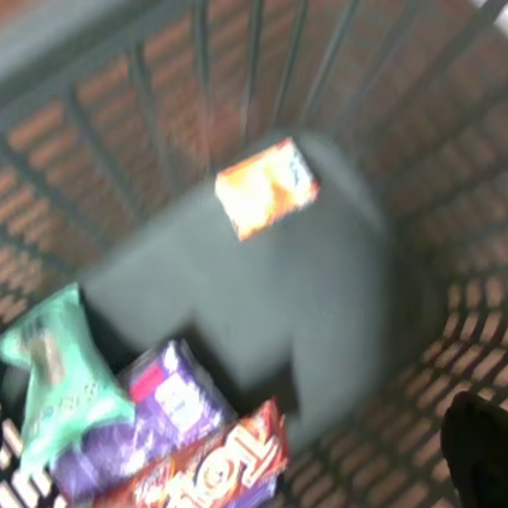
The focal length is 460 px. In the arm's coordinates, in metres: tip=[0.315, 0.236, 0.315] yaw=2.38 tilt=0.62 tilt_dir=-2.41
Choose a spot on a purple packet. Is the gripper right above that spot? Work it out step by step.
Purple packet: pixel (184, 409)
Where the gripper would land: (198, 353)
Error right in the image ≈ -0.010 m
Error up in the image ≈ -0.040 m
Image right, in the arm's axes = (cos(yaw), sin(yaw)) = (cos(2.38), sin(2.38)) = (-0.724, 0.690)
Image up, in the arm's axes = (-sin(yaw), cos(yaw)) = (-0.690, -0.724)
Move = error right × image right + error up × image up = -0.010 × (-0.724, 0.690) + (-0.040) × (-0.690, -0.724) = (0.035, 0.022) m
Goal = tip + move = (0.315, 0.236) + (0.035, 0.022) = (0.350, 0.258) m
Distance to move = √(0.035² + 0.022²) = 0.041 m
Lined up (within 0.02 m)? 0.041 ≥ 0.02, so no
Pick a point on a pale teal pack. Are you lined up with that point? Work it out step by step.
Pale teal pack: pixel (78, 401)
Where the gripper would land: (198, 353)
Error right in the image ≈ -0.085 m
Error up in the image ≈ -0.033 m
Image right, in the arm's axes = (cos(yaw), sin(yaw)) = (cos(2.38), sin(2.38)) = (-0.724, 0.690)
Image up, in the arm's axes = (-sin(yaw), cos(yaw)) = (-0.690, -0.724)
Move = error right × image right + error up × image up = -0.085 × (-0.724, 0.690) + (-0.033) × (-0.690, -0.724) = (0.084, -0.035) m
Goal = tip + move = (0.315, 0.236) + (0.084, -0.035) = (0.399, 0.201) m
Distance to move = √(0.084² + (-0.035)²) = 0.091 m
Lined up (within 0.02 m)? 0.091 ≥ 0.02, so no
